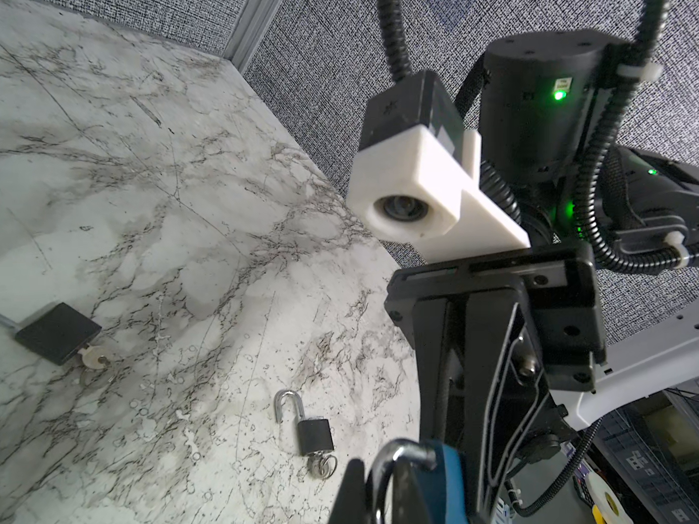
Starting above the lock @ [313, 430], does the gripper need to move right in the image to reach the padlock @ [59, 335]? No
To stop the lock @ [313, 430] from being pushed sideways into the padlock @ [59, 335], which side of the lock @ [313, 430] should a stopper go on, left or right, as the camera sees it? Left
